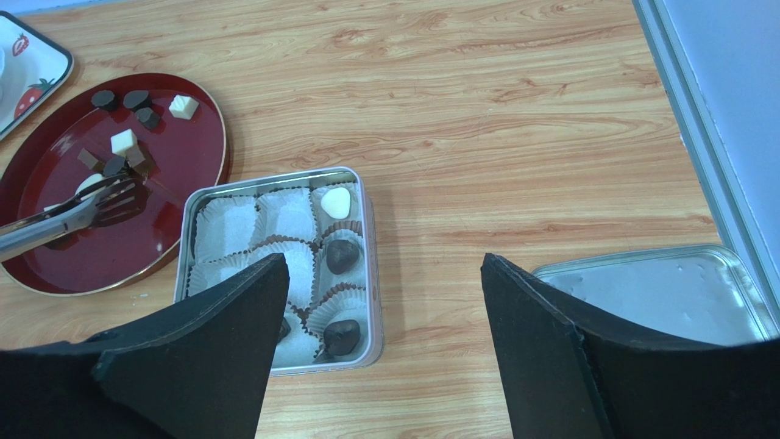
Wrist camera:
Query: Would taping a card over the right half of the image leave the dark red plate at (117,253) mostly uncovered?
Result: yes
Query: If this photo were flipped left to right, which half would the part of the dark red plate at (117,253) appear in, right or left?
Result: right
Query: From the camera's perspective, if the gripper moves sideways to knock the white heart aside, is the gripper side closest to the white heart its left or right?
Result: left
